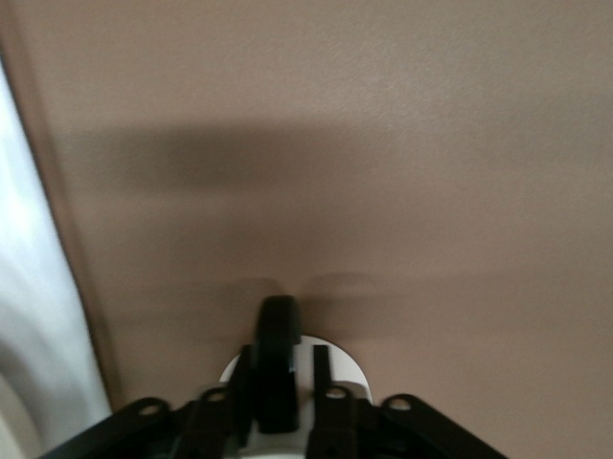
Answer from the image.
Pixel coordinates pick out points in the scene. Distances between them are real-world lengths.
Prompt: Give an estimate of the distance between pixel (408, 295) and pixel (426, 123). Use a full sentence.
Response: As the crow flies, pixel (408, 295) to pixel (426, 123) is 8.8 centimeters.

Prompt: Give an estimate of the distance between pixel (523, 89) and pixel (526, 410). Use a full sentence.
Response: As the crow flies, pixel (523, 89) to pixel (526, 410) is 18.2 centimeters.

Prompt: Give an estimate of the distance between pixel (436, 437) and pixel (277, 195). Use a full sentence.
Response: As the crow flies, pixel (436, 437) to pixel (277, 195) is 12.4 centimeters.

